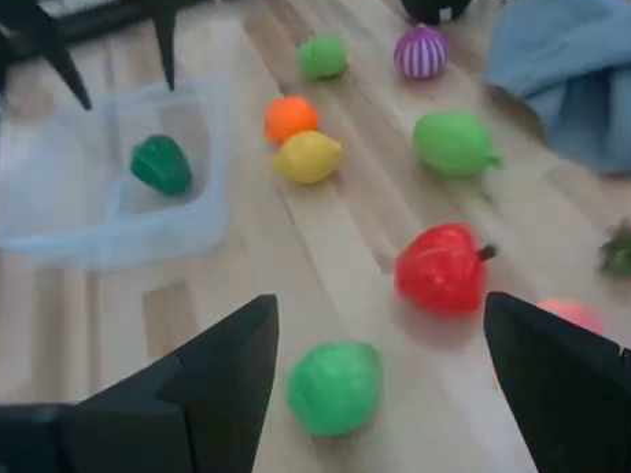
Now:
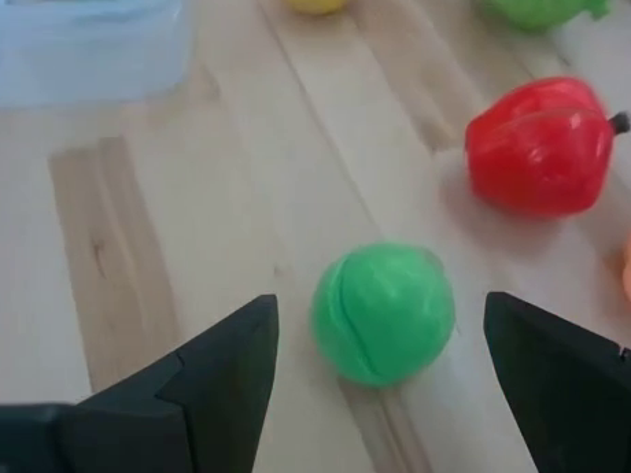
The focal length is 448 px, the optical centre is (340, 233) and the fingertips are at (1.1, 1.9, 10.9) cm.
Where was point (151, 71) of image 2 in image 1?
[203, 237]
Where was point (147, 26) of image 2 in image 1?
[200, 218]
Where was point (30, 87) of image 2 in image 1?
[133, 255]
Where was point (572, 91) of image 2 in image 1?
[455, 233]
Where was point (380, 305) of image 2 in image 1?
[323, 382]
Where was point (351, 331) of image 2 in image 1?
[307, 402]
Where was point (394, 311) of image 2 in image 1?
[332, 386]
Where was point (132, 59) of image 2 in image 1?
[191, 233]
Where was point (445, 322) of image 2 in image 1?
[369, 393]
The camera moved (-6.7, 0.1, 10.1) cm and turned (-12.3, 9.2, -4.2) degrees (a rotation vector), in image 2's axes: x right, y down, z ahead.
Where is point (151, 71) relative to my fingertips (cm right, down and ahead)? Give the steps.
In image 1: (203, 237)
Lens distortion: small
Without the rotation = (203, 237) rotated by (12.3, -9.2, 4.2) degrees = (118, 122)
Disparity in y = 122 - 71 = 51 px
Pixels from centre = 122 - 233 = -111 px
Depth = (focal length * move down - pixels from centre * move ahead) / disparity = (448 * 0.1 - (-111) * 10.1) / 51 = (44.8 - (-1121.1)) / 51 = 1165.9 / 51 = 22.9 cm
Right of the camera: about -9.8 cm
Down from the camera: about -8.4 cm
Offset = (right, down, depth) - fingertips = (-9.8, -8.4, 22.9) - (1.1, 1.9, 10.9) = (-10.9, -10.3, 12.0) cm
If I closed now, would that point be between the fingertips? no
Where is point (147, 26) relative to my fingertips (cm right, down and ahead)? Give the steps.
In image 1: (200, 218)
Lens distortion: small
Without the rotation = (200, 218) rotated by (12.3, -9.2, 4.2) degrees = (115, 101)
Disparity in y = 101 - 26 = 75 px
Pixels from centre = 101 - 233 = -132 px
Depth = (focal length * move down - pixels from centre * move ahead) / disparity = (448 * 0.1 - (-132) * 10.1) / 75 = (44.8 - (-1333.2)) / 75 = 1378 / 75 = 18.4 cm
Right of the camera: about -8.0 cm
Down from the camera: about -8.6 cm
Offset = (right, down, depth) - fingertips = (-8.0, -8.6, 18.4) - (1.1, 1.9, 10.9) = (-9.1, -10.5, 7.5) cm
If I closed now, would that point be between the fingertips? no
